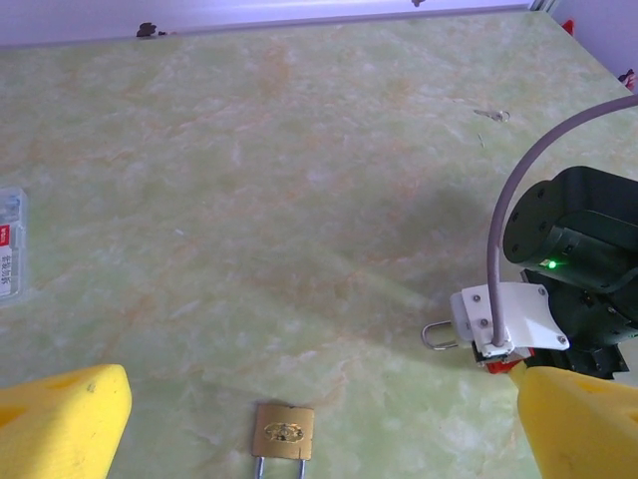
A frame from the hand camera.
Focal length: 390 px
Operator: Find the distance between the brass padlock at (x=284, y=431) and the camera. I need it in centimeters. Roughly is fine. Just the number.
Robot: 32
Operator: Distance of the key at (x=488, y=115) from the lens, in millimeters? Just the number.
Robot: 597
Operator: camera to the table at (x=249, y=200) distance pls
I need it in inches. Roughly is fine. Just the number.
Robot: 18
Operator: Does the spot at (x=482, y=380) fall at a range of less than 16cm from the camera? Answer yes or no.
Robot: no
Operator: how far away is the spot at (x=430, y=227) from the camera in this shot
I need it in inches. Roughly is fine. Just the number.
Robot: 18
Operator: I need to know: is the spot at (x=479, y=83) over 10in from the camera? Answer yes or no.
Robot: yes
